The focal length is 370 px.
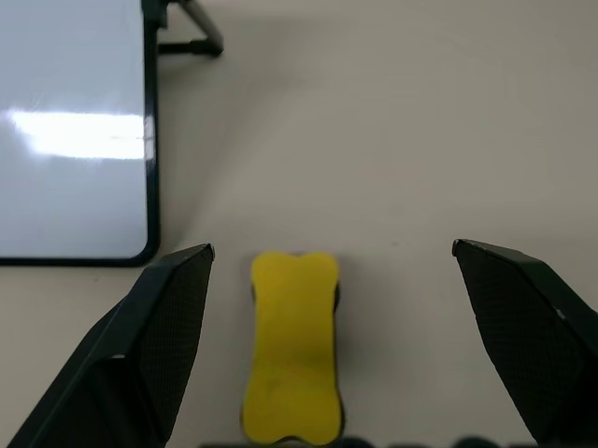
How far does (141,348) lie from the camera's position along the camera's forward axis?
60mm

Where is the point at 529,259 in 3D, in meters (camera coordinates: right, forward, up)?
(0.049, 0.077, -0.008)

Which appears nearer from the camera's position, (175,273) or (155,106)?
(175,273)

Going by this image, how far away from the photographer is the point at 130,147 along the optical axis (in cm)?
16.0

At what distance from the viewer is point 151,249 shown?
0.531 feet

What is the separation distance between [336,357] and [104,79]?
15.3 cm

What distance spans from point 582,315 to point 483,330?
0.027 m

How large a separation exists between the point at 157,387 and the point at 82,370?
0.55 inches

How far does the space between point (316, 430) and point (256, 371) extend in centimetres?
2.9

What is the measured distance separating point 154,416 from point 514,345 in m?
0.071

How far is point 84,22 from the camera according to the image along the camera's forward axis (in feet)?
0.509

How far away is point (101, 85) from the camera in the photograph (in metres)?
0.158

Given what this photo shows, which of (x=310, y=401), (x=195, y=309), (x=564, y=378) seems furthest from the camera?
(x=310, y=401)

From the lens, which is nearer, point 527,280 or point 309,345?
point 527,280

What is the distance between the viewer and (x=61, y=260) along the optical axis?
16.1cm

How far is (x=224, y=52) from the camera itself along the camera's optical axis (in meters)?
0.208

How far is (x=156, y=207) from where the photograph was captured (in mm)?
162

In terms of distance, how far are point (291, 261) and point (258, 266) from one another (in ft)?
0.045

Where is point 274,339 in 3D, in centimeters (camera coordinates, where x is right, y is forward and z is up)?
(-0.8, 13.9, -4.3)

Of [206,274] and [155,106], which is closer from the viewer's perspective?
[206,274]

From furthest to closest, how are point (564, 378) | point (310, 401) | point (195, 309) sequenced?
1. point (310, 401)
2. point (195, 309)
3. point (564, 378)

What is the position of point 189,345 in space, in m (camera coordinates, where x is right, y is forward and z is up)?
(-0.024, 0.082, -0.027)

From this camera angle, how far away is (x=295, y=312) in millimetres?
143
